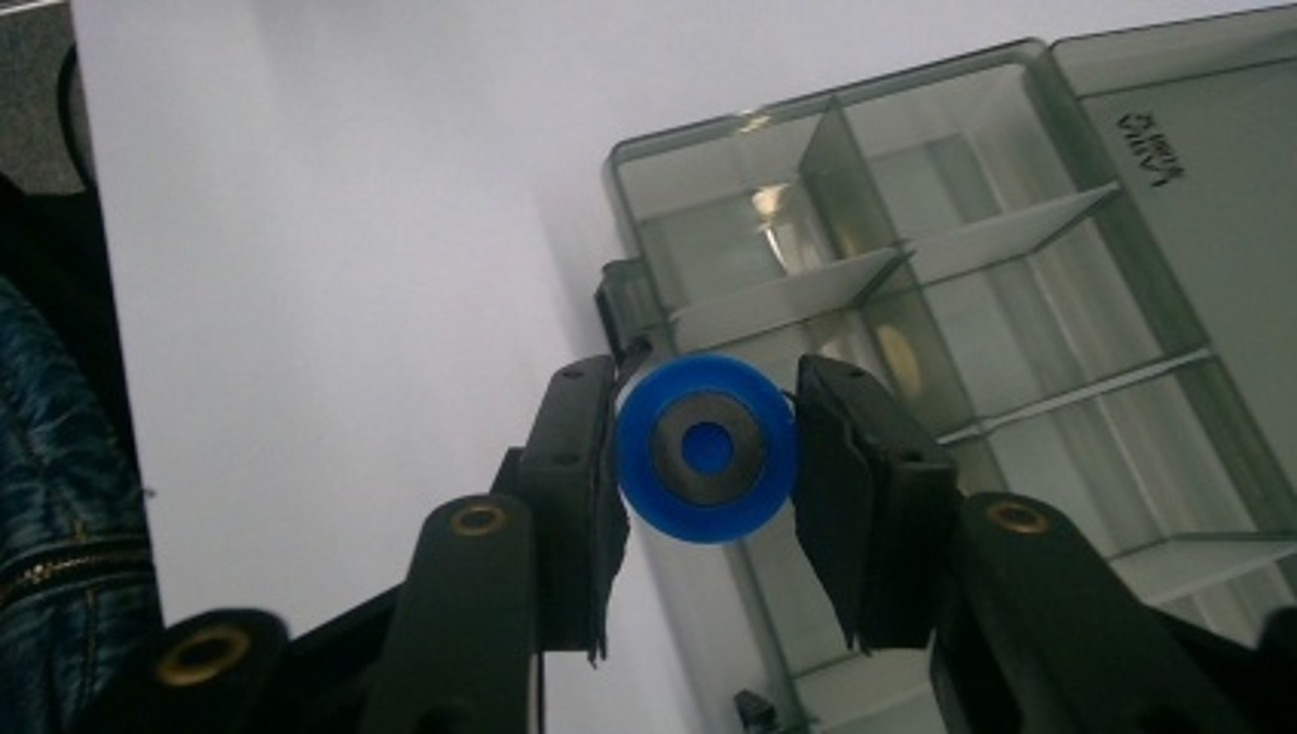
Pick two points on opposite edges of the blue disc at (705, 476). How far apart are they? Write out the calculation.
Real size ≈ 2.5 cm
Opposite edges: (705, 356), (705, 542)
Size in the image = 542 − 356 = 186 px
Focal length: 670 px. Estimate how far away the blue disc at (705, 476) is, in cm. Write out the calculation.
Depth = focal length × real size ÷ size in the image = 670 × 2.5 ÷ 186 = 9.0 cm
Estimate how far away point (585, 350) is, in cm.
20.2
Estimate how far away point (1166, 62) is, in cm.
21.3
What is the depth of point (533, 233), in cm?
21.1
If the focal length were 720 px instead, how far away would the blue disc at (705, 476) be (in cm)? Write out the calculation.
Depth = focal length × real size ÷ size in the image = 720 × 2.5 ÷ 186 = 9.7 cm
